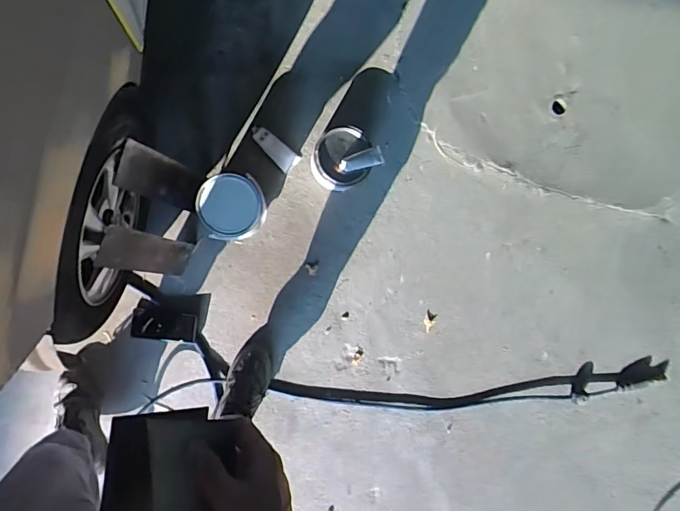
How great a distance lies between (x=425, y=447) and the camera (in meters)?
1.340

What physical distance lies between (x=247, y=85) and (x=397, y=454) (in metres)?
1.073

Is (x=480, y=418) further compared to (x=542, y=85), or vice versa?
(x=480, y=418)

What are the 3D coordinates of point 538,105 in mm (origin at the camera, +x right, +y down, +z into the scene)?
(553, -420, 1332)

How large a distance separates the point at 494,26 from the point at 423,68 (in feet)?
0.700

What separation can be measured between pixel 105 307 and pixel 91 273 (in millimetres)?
141

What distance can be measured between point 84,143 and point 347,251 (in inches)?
28.86

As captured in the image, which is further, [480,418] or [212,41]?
[480,418]

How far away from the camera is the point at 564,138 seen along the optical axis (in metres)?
1.259

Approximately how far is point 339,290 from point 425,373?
336 millimetres

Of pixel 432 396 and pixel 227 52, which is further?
pixel 432 396

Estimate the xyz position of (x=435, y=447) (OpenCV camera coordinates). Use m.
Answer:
(0.272, 0.545, 1.348)

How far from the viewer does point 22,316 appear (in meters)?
0.613

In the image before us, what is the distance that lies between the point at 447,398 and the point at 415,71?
898mm

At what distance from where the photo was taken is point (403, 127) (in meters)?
1.265

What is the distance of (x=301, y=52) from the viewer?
1.239 metres

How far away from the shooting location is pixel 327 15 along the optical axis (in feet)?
4.069

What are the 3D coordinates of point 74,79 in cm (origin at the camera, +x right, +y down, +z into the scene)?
(-33.4, -22.1, 59.6)

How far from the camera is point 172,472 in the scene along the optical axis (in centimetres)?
36.8

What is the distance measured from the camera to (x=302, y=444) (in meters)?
1.263

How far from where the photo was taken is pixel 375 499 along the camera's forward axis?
1323mm
